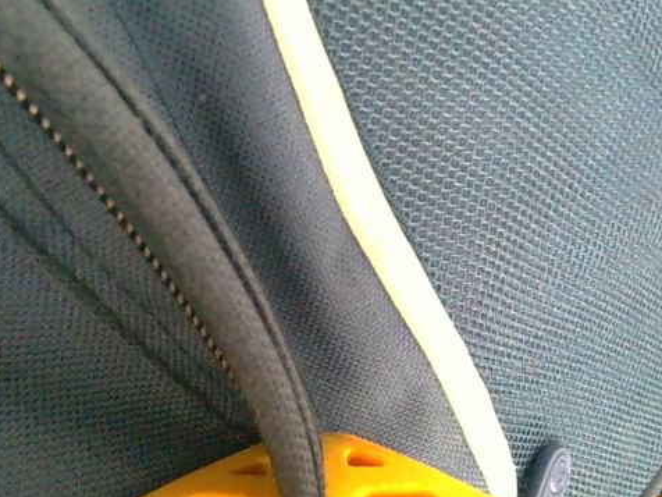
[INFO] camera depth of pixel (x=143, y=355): 8 centimetres
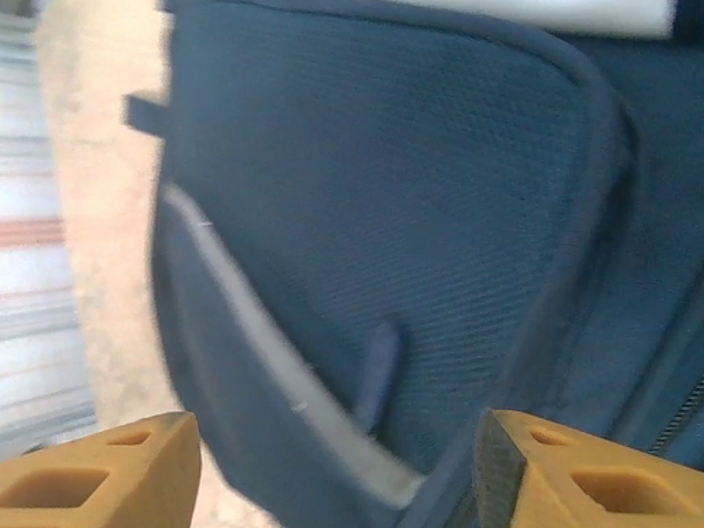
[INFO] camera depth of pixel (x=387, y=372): 15 centimetres
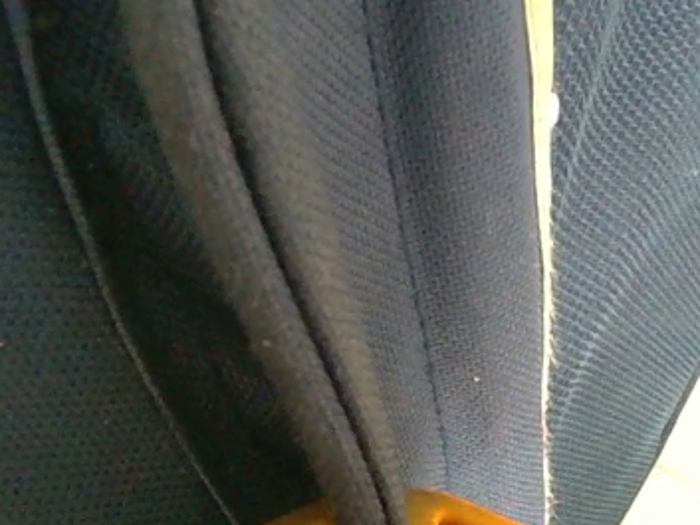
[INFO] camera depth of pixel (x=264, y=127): 6 centimetres
